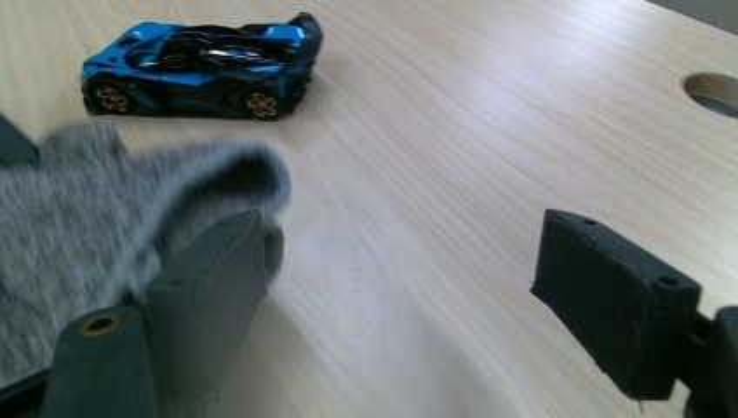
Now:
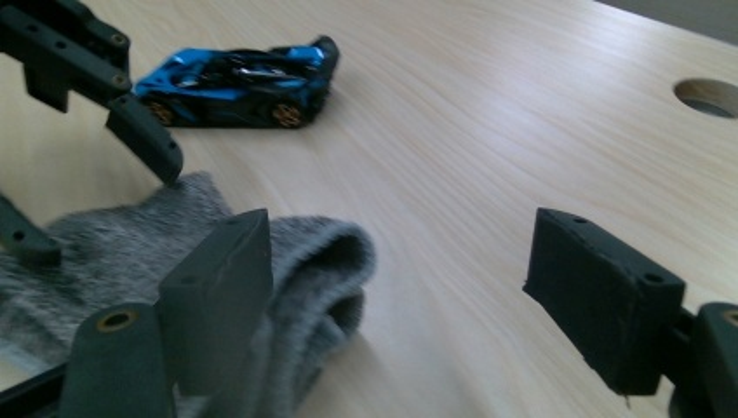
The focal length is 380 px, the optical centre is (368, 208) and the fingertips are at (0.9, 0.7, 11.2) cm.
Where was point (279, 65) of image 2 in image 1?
[253, 46]
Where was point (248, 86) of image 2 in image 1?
[216, 70]
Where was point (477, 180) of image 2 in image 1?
[475, 184]
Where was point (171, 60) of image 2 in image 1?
[127, 35]
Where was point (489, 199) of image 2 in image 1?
[489, 207]
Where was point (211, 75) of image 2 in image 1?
[174, 56]
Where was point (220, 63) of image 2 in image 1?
[184, 42]
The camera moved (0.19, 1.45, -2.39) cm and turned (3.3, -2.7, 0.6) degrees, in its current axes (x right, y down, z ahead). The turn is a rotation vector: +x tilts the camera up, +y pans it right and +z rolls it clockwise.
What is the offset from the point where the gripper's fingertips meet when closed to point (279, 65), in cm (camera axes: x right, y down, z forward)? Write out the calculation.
In image 1: (253, 46)
Lens distortion: small
Without the rotation = (253, 46) rotated by (-3.3, 2.7, -0.6) degrees = (273, 74)
Parallax in y = 74 - 65 = 9 px, too small to triangulate
Estimated depth ~ 25.0 cm
Right of the camera = (x - centre x) * depth / focal length = (279 - 368) * 25.0 / 380 = -5.9 cm
Down from the camera = (y - centre y) * depth / focal length = (65 - 208) * 25.0 / 380 = -9.4 cm
From the fingertips = (right, down, depth) - fingertips = (-5.9, -9.4, 25.0) - (0.9, 0.7, 11.2) = (-6.8, -10.1, 13.8) cm
Would closing now pinch that exact spot? no
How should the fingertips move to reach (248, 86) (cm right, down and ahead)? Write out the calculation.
In image 1: (216, 70)
Lens distortion: small
Without the rotation = (216, 70) rotated by (-3.3, 2.7, -0.6) degrees = (238, 98)
Parallax in y = 98 - 86 = 12 px
Pixels from centre = 98 - 208 = -110 px
Depth = (focal length * move down - pixels from centre * move ahead) / parallax = (380 * 1.45 - (-110) * (-2.39)) / 12 = (551 - 262.9) / 12 = 288.1 / 12 = 24.0 cm
Right of the camera ~ -7.7 cm
Down from the camera ~ -7.8 cm
From the fingertips = (right, down, depth) - fingertips = (-7.7, -7.8, 24.0) - (0.9, 0.7, 11.2) = (-8.6, -8.5, 12.8) cm
Would closing now pinch that exact spot? no
